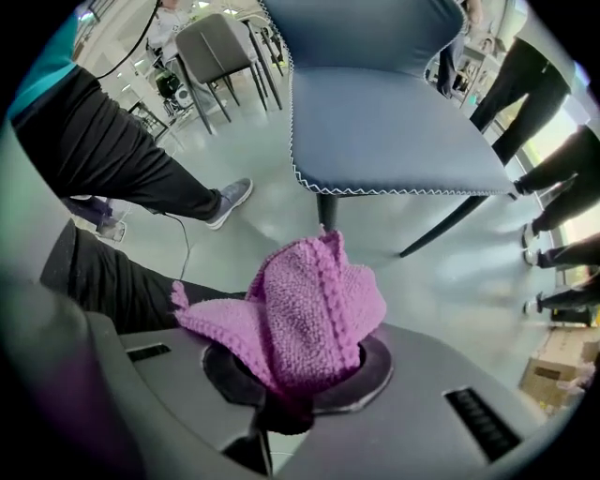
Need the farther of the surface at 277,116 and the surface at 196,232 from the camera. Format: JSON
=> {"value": "surface at 277,116"}
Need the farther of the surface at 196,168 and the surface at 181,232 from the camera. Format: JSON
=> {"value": "surface at 196,168"}
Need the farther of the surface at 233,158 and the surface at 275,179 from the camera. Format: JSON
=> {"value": "surface at 233,158"}
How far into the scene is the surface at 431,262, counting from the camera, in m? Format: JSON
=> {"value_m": 0.458}
